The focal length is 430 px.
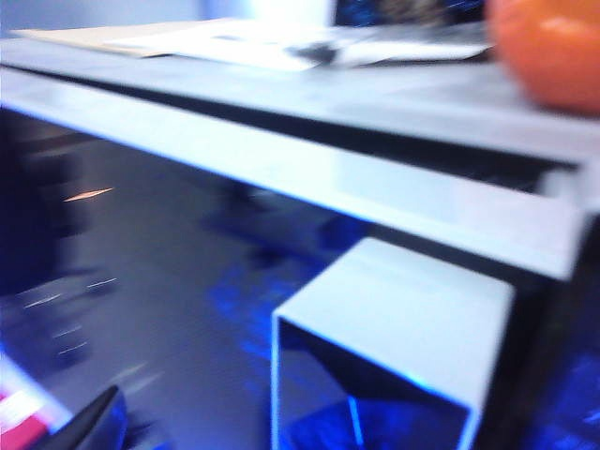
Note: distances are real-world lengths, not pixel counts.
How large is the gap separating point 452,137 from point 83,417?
0.132 meters

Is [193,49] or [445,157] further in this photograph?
[193,49]

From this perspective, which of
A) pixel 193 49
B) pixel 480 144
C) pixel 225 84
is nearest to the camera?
pixel 480 144

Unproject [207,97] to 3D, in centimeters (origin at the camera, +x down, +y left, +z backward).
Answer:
(-5.5, 4.3, -18.7)

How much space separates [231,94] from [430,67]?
5.38 inches

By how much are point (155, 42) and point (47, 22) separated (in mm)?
332

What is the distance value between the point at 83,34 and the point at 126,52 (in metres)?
0.081

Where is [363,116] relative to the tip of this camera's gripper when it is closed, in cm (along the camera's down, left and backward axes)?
(-7.9, -3.2, -7.2)

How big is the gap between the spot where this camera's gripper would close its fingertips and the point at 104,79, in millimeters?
183

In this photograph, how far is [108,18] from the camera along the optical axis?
0.586m

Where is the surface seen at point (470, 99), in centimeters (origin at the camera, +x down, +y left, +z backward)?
(-5.6, -7.5, -19.5)

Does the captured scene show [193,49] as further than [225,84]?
Yes

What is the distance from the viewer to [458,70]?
0.258 m

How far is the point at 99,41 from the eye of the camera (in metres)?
0.290

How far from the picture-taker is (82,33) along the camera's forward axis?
31.8 cm

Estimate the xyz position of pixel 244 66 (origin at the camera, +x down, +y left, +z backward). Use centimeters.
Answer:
(-9.1, 3.5, -24.6)

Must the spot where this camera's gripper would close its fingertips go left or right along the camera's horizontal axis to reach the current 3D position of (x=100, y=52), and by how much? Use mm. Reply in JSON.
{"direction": "left", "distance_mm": 121}

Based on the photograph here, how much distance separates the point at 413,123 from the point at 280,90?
0.231 feet

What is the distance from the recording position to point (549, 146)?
13.7cm

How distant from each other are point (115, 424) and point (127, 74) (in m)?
0.183

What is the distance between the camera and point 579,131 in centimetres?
15.1

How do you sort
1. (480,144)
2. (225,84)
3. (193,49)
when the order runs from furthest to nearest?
(193,49) → (225,84) → (480,144)

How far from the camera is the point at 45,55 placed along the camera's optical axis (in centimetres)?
26.1

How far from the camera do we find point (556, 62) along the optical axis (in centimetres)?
15.6

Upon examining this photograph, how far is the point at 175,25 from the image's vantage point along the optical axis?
388 mm

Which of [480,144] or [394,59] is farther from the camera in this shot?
[394,59]
